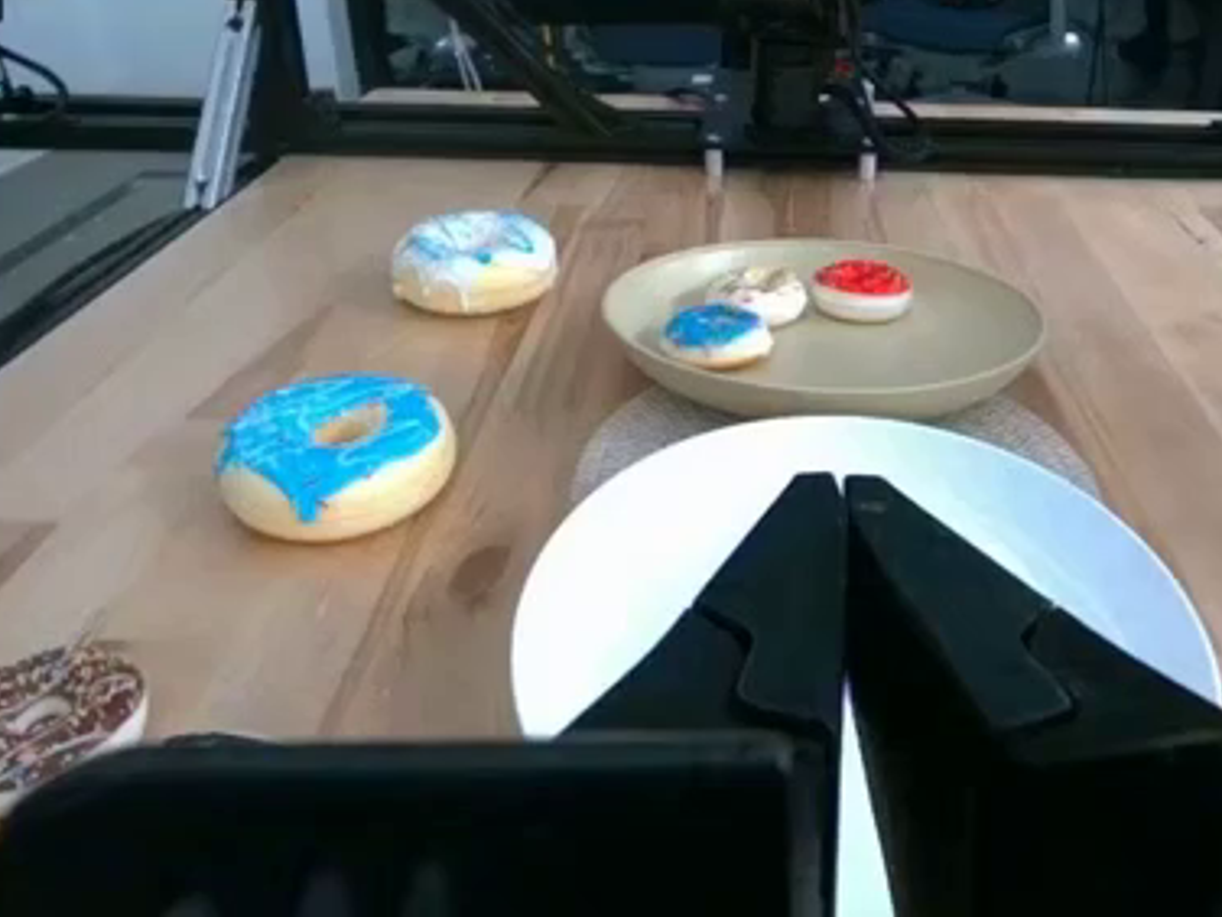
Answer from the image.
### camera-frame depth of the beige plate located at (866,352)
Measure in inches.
About 19.0 inches from the camera.

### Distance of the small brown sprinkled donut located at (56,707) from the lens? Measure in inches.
Somewhere near 11.0 inches.

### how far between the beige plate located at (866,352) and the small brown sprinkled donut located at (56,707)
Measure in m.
approx 0.325 meters

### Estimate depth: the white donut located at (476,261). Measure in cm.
52.5 centimeters from the camera.

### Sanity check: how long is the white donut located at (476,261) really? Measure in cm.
8.0 centimeters end to end.

